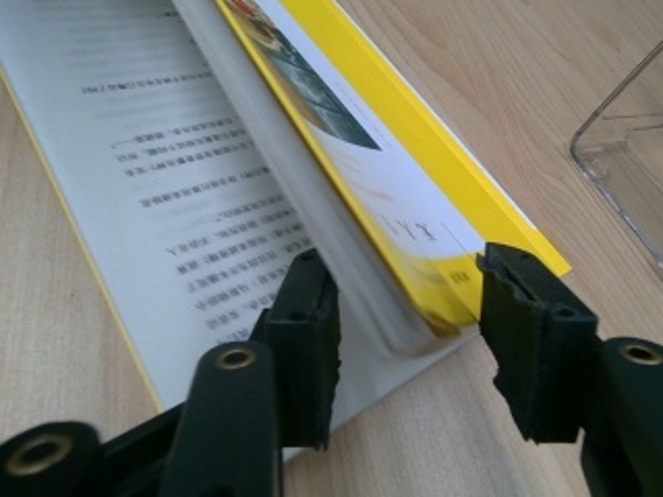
### what's the gap in depth from the spot at pixel (620, 164) to the spot at pixel (618, 44)
A: 7in
B: 5in
C: 3in
C

### Does the spot at pixel (618, 305) fall at a range of less than 10in from the camera?
A: No
B: Yes
B

### Checking: how far is the spot at pixel (168, 96) from my camera right now?
A: 3in
B: 7in
B

